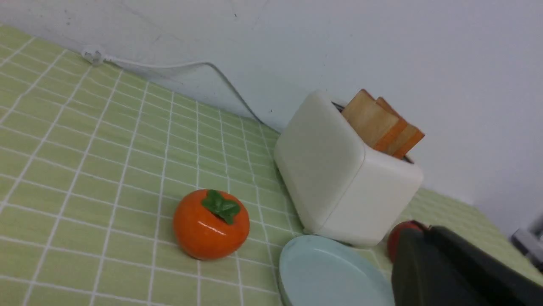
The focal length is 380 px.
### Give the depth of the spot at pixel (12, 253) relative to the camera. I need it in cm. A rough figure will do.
Approx. 34 cm

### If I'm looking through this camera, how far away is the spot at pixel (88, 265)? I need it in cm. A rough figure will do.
Approx. 37 cm

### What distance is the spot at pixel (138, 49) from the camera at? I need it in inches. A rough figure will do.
Approx. 29 in

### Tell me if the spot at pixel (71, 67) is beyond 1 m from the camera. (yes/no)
No

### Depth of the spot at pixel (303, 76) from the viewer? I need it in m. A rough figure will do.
Approx. 0.82 m

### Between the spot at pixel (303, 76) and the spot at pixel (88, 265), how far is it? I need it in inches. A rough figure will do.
Approx. 23 in

